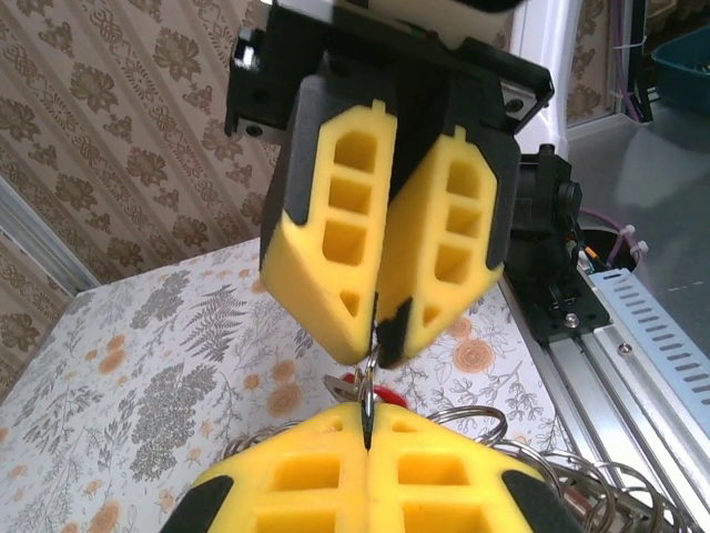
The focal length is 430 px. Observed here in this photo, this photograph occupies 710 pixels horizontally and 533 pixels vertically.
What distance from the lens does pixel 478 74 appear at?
128 mm

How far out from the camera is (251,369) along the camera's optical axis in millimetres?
511

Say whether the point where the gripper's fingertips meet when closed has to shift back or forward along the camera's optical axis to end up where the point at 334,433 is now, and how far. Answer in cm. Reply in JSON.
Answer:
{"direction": "back", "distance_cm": 1.7}

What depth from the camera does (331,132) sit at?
103 mm

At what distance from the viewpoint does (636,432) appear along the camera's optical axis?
33.2 centimetres

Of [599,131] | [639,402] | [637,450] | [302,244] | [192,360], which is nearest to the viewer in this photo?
[302,244]

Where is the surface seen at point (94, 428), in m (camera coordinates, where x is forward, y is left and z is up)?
(0.517, 0.319, -0.194)

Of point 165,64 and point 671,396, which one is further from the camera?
point 165,64

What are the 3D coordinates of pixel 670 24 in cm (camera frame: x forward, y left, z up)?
(89.5, -65.2, 50.6)

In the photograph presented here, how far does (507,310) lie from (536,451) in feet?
0.511

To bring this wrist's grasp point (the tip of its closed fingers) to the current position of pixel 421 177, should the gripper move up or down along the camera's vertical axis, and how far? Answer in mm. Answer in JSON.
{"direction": "up", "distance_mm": 60}

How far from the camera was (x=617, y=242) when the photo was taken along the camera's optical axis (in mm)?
478

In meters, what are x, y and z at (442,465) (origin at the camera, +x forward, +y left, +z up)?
(0.071, -0.014, -0.033)

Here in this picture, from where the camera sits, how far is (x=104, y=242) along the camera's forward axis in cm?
80.3

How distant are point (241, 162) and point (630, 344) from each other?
0.604 meters

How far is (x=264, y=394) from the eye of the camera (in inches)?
18.68

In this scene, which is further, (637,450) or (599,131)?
(599,131)

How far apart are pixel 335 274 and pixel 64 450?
57.1 cm

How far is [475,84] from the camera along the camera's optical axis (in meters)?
0.123

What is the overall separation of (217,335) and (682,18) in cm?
110.3

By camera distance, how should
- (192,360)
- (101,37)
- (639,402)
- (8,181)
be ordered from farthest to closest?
(8,181) → (101,37) → (192,360) → (639,402)

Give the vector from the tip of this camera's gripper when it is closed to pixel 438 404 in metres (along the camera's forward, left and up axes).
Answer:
(0.306, -0.072, -0.093)

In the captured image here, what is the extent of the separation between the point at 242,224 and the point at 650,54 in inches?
27.90

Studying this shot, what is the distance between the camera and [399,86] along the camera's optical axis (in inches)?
4.92

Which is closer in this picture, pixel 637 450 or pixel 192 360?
pixel 637 450

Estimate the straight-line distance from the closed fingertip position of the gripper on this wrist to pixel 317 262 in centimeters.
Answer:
3.8

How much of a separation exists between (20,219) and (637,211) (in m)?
0.946
